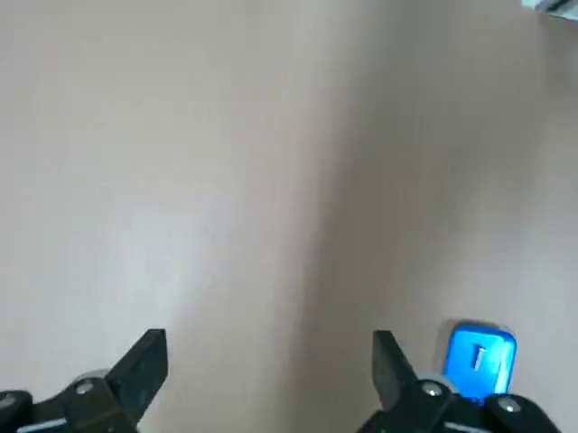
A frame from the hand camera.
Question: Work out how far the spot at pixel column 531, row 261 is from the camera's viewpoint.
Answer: ~45.8 centimetres.

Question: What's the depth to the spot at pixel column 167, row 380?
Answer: ~46.1 centimetres.

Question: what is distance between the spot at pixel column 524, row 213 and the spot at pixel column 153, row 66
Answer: ~51.0 centimetres.

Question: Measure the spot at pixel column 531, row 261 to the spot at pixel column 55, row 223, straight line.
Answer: ~62.1 centimetres.

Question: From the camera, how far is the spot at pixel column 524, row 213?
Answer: ~45.4 centimetres.

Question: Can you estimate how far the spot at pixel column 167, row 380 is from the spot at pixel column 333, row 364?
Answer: ~22.1 centimetres.

